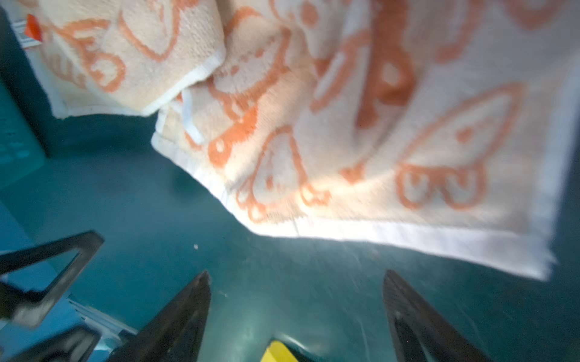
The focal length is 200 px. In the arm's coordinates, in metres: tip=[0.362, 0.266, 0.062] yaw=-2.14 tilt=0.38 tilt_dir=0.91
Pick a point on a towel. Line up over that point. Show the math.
Towel: at (377, 121)
Going straight down, the gripper lands at: (312, 227)
Error right in the picture ≈ 0.028 m
Error up in the picture ≈ 0.065 m
Picture right, in the arm's axes = (cos(yaw), sin(yaw)) = (cos(-2.14), sin(-2.14)) = (-0.539, -0.842)
Picture up, in the arm's axes = (-sin(yaw), cos(yaw)) = (0.842, -0.539)
Move = error right · picture right + error up · picture up = 0.028 · (-0.539, -0.842) + 0.065 · (0.842, -0.539) = (0.040, -0.059) m
Target = tip + move = (0.362, 0.266) + (0.040, -0.059) = (0.402, 0.207) m
Distance to move = √(0.040² + (-0.059)²) = 0.071 m
Already lined up (within 0.02 m)? 0.071 ≥ 0.02, so no
